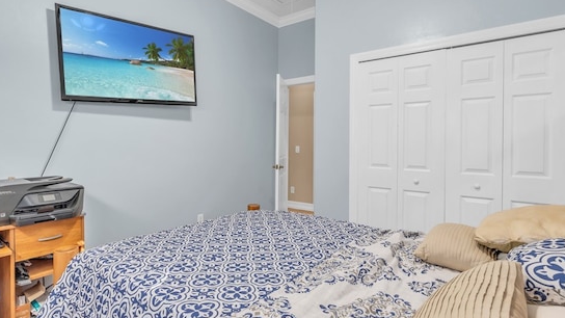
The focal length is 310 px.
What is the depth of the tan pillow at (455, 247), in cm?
137.1
